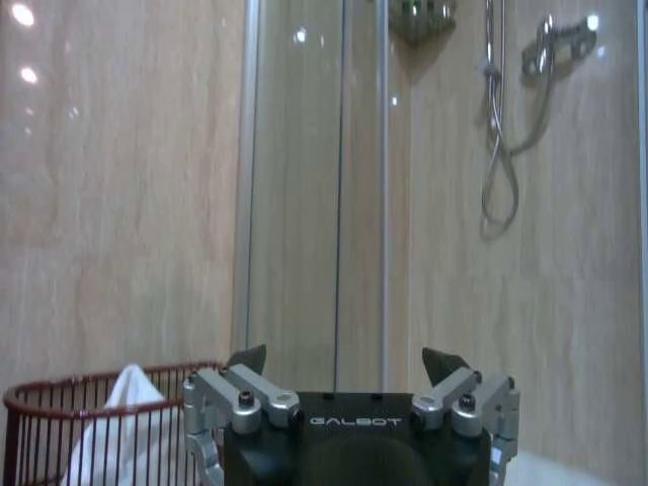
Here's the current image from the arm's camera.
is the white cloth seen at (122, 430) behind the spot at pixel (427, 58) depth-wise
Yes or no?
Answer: No
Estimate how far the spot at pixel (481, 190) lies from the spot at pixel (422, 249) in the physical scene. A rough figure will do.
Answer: 29 centimeters
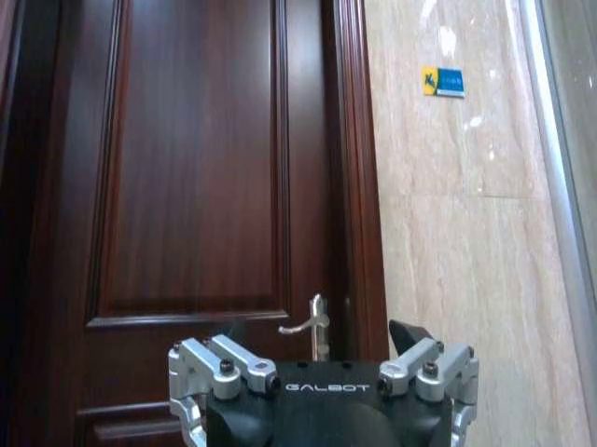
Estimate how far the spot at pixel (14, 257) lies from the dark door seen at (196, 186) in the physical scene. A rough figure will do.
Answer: 36 centimeters
